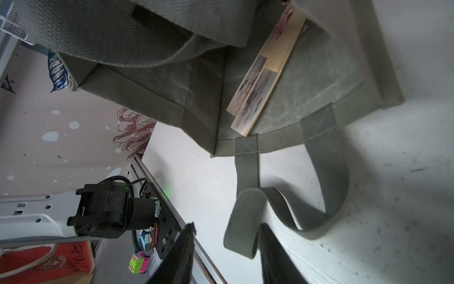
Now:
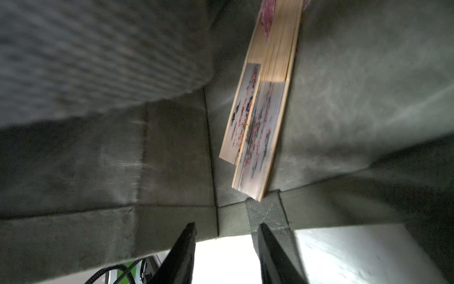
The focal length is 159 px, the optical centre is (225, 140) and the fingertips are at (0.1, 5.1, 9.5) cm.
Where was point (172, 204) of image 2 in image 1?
[198, 119]
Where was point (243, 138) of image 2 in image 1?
[244, 100]
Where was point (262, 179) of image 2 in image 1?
[249, 125]
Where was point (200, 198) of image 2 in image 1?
[210, 127]
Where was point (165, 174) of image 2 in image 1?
[197, 101]
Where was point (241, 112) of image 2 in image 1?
[248, 85]
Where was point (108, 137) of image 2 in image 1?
[174, 68]
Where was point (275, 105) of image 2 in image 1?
[269, 85]
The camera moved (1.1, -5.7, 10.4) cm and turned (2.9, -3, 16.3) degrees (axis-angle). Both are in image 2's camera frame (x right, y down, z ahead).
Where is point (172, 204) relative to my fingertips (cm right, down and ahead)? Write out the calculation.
Same point in image 1: (198, 119)
Lens distortion: small, but non-square pixels can throw off triangulation
Depth by eye ≈ 14.0 cm
Right of the camera ≈ -4.6 cm
Down from the camera ≈ 5.2 cm
Offset = (right, down, depth) - fingertips = (-4.6, 5.2, 14.0) - (0.1, 5.1, 9.5) = (-4.7, 0.1, 4.5) cm
Between the fingers? no
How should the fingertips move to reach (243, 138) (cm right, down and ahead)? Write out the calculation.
Same point in image 1: (244, 100)
Lens distortion: small, but non-square pixels can throw off triangulation
Depth by eye ≈ 17.5 cm
Right of the camera = (x - centre x) * depth / focal length = (243 - 225) * 17.5 / 159 = 2.0 cm
Down from the camera = (y - centre y) * depth / focal length = (138 - 140) * 17.5 / 159 = -0.2 cm
Offset = (right, down, depth) - fingertips = (2.0, -0.2, 17.5) - (0.1, 5.1, 9.5) = (1.9, -5.3, 8.0) cm
Between the fingers? no
